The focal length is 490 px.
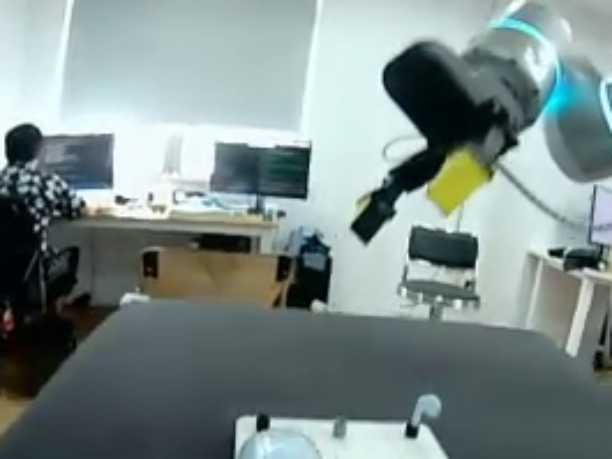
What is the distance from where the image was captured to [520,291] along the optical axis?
9.507ft

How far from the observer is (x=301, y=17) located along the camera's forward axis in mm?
2832

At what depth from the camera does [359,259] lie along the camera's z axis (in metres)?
2.975

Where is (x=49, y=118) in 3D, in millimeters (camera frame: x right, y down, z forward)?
(-1562, -785, 2721)

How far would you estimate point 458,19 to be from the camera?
9.602 feet

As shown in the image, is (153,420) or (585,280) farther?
(585,280)

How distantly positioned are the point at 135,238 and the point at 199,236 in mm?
479

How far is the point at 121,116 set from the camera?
2.773m

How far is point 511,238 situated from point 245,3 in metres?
2.182

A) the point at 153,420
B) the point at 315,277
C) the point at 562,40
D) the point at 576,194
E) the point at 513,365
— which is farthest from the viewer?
the point at 576,194

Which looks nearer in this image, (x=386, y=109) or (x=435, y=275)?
(x=435, y=275)

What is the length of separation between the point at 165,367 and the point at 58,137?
2508 mm

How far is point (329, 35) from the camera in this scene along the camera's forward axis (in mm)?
2861

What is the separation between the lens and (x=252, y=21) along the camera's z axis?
2806 mm

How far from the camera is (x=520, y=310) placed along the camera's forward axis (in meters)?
2.870

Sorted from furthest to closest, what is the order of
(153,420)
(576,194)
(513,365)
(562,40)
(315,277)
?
(576,194) > (315,277) > (513,365) > (562,40) > (153,420)

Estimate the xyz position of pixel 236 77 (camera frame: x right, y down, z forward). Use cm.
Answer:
(-39.7, -93.5, 282.5)

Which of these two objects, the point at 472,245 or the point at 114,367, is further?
the point at 472,245

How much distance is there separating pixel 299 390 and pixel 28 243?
1.757m

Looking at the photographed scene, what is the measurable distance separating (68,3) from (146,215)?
5.586ft

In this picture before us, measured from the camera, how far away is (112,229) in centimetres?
271.7

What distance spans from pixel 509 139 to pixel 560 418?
293 millimetres

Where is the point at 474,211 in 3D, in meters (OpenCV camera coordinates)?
(1.039, -0.152, 2.918)
